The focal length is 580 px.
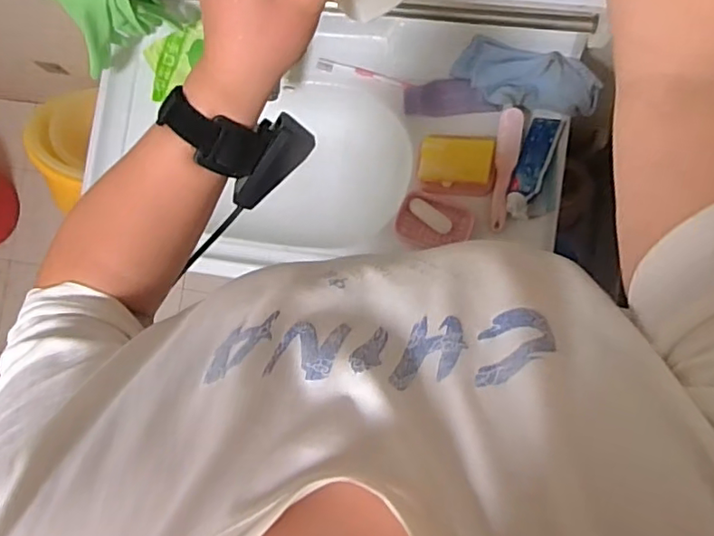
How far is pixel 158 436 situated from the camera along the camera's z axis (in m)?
0.248

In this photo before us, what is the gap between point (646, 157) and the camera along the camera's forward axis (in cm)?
26.1

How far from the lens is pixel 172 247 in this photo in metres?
0.384

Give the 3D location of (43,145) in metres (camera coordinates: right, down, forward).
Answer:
(-0.786, -0.308, 1.396)

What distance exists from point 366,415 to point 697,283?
13.6cm

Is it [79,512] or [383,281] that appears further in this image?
[383,281]

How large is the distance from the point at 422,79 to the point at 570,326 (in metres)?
0.862

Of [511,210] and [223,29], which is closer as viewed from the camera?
[223,29]

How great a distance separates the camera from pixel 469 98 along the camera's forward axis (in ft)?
3.242

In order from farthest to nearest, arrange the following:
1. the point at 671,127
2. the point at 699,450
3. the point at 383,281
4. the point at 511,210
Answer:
the point at 511,210 → the point at 383,281 → the point at 671,127 → the point at 699,450

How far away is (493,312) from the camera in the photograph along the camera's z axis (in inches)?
11.10

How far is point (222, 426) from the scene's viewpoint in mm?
247

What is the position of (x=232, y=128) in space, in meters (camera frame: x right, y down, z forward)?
(-0.079, -0.088, 0.359)

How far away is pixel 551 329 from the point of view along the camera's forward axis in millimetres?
263

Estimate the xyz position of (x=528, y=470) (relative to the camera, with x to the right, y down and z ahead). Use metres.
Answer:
(0.060, 0.072, 0.210)

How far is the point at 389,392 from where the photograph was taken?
0.257 metres

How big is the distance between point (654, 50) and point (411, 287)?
0.153m

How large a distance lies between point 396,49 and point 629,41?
0.810 meters

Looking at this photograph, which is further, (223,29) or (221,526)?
(223,29)

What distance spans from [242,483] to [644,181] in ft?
0.696

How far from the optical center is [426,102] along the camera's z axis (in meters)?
0.996

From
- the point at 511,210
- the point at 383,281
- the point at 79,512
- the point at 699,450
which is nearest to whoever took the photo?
the point at 699,450

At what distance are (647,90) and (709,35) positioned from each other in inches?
1.16
